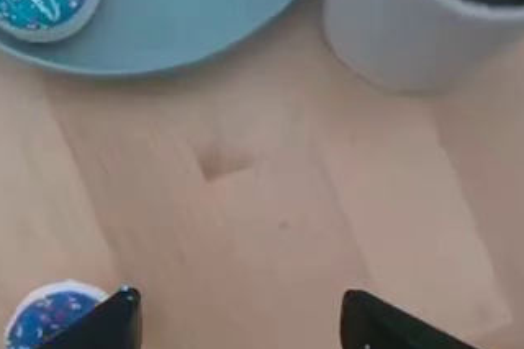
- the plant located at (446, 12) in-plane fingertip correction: right: 0.059 m; up: 0.061 m
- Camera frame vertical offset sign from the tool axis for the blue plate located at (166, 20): up
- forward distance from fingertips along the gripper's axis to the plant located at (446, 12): 0.064 m
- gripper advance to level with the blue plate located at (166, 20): 0.134 m
